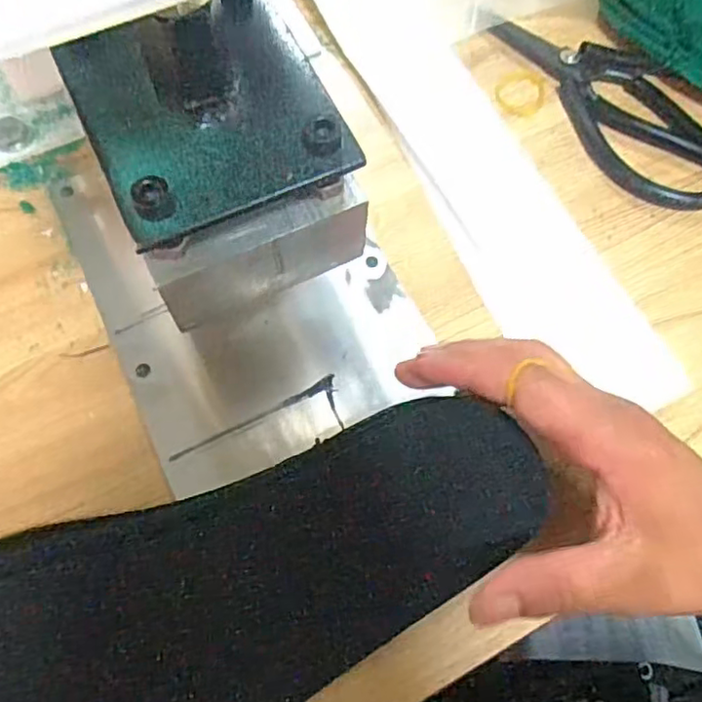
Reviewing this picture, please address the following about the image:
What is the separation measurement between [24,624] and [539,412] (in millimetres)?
210

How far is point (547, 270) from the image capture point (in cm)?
34.2

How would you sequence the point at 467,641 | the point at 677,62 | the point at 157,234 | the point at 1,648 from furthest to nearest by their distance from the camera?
1. the point at 677,62
2. the point at 467,641
3. the point at 1,648
4. the point at 157,234

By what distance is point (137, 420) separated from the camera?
30.8 cm

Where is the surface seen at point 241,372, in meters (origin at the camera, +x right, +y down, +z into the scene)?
(-0.054, 0.011, 0.319)

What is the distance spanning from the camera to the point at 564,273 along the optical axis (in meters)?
0.341

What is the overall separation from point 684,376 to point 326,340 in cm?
18.0

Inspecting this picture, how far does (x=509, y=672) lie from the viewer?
1.469 ft

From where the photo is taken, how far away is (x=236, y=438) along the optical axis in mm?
306

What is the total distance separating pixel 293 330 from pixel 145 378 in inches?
3.00

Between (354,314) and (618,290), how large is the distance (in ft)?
0.448

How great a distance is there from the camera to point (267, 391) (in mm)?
316

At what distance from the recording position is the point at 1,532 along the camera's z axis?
0.286 meters

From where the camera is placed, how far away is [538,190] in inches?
14.25

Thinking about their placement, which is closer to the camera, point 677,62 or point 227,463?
point 227,463

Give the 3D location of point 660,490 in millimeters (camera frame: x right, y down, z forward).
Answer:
(107, 48, 223)

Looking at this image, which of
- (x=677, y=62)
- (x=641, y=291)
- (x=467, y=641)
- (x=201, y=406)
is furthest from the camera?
(x=677, y=62)

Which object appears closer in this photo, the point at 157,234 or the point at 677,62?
the point at 157,234

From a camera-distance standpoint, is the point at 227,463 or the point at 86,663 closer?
the point at 86,663

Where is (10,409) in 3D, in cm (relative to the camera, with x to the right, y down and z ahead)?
(-16.2, 2.8, 30.7)

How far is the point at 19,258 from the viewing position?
0.337m

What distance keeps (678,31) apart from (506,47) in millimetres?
95

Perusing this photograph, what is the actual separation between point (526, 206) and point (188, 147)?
0.693 ft
